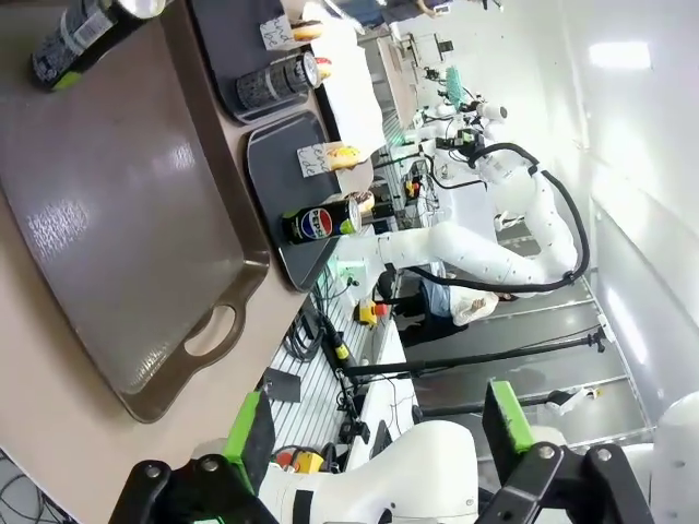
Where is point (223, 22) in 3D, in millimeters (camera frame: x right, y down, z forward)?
(-187, -365, 490)

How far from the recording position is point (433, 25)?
3.20 metres

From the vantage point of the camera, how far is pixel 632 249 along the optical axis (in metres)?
2.86

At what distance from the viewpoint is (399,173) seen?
8.862ft

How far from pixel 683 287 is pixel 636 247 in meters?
0.70

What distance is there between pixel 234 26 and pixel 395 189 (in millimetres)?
2251

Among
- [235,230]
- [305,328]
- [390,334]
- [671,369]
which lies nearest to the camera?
[235,230]

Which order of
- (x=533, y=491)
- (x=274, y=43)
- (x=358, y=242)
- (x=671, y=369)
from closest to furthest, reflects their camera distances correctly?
(x=533, y=491)
(x=274, y=43)
(x=358, y=242)
(x=671, y=369)

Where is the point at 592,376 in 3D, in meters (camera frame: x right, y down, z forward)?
(2.137, 0.953, 2.936)

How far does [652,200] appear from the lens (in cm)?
245.6

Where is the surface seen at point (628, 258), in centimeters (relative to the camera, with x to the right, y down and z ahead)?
(251.7, -8.6, 295.1)

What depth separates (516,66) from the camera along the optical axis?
3.22m

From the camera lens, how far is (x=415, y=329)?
3101mm

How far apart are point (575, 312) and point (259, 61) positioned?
12.390ft

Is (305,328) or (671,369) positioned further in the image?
(671,369)

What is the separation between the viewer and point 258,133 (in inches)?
21.94

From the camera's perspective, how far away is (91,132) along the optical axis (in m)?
0.28

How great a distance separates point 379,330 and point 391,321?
118mm

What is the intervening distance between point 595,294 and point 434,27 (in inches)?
123.06

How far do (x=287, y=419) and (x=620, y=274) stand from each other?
3.54 meters

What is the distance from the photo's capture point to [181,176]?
15.38 inches

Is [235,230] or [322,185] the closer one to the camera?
[235,230]

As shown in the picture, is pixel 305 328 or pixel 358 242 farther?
pixel 358 242
